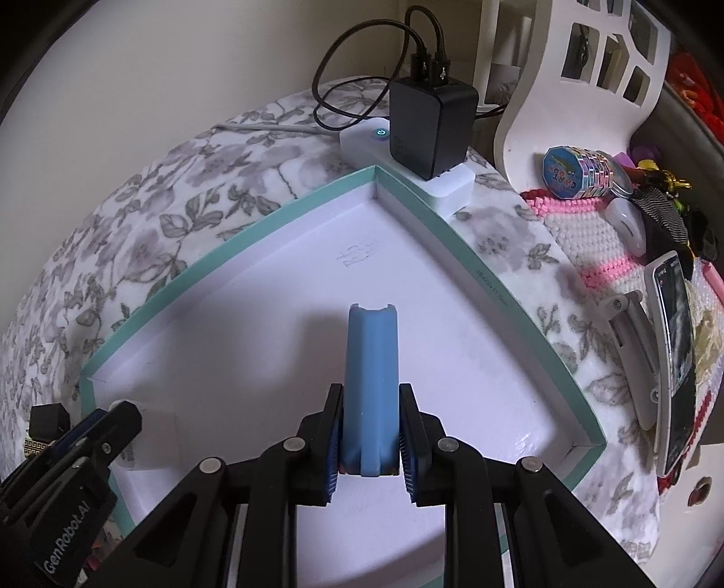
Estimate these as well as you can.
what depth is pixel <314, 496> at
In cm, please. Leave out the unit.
6.2
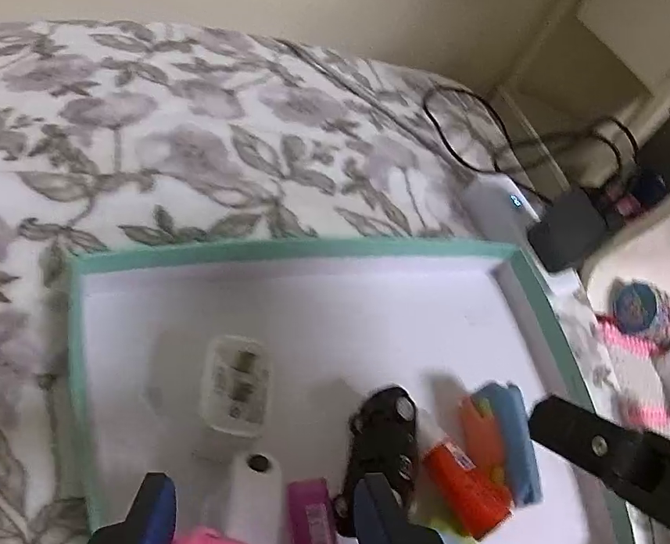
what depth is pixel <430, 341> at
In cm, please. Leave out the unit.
28.5
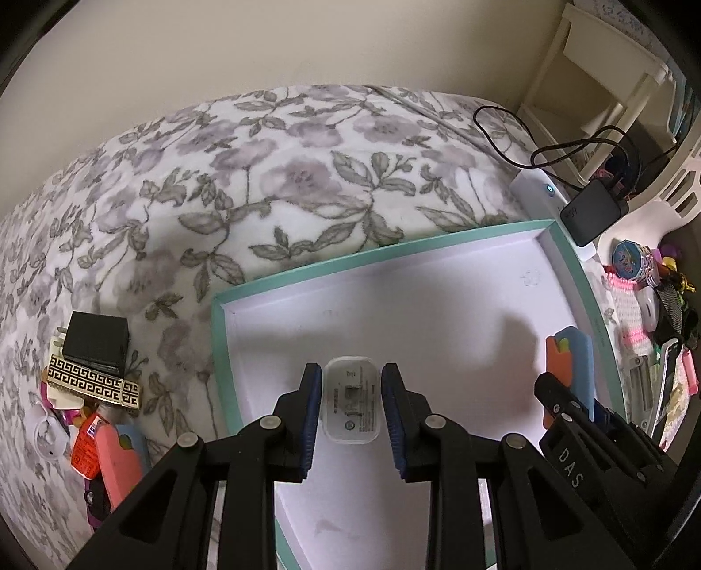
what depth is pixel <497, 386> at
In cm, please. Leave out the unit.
16.3
